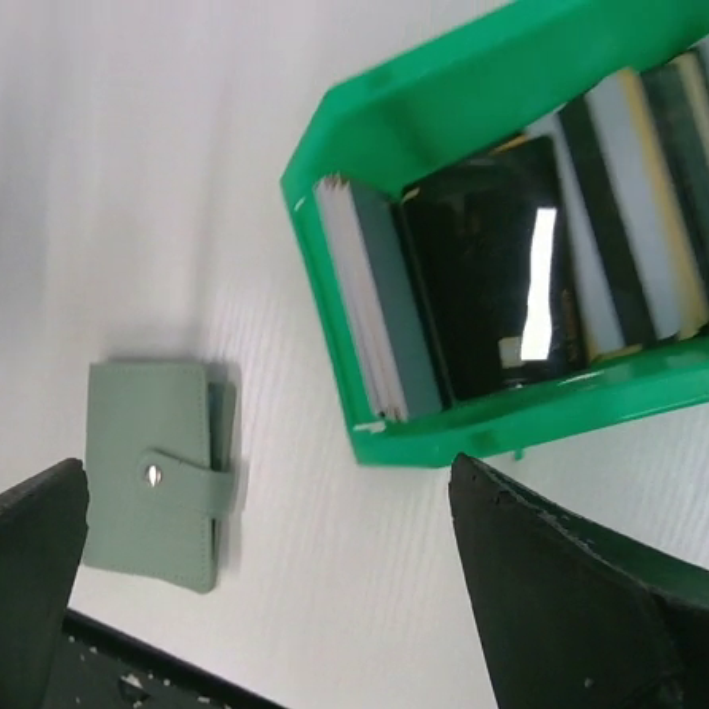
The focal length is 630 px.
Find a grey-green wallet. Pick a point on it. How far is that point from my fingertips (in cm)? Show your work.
Where the fingertips would meet: pixel (270, 471), depth ≈ 14.9 cm
Grey-green wallet: pixel (161, 417), depth ≈ 29.7 cm
Forward = object depth − fingertip depth = 29.7 − 14.9 = 14.8 cm
Right of the fingertips ≈ -5.6 cm
Down from the fingertips ≈ -0.6 cm
Distance = √(forward² + right² + down²) = √(14.8² + (-5.6)² + (-0.6)²) = 15.8 cm
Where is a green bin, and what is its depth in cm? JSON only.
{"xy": [407, 118], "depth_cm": 20.7}
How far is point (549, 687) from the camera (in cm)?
9.7
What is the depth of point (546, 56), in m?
0.188
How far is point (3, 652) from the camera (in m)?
0.103
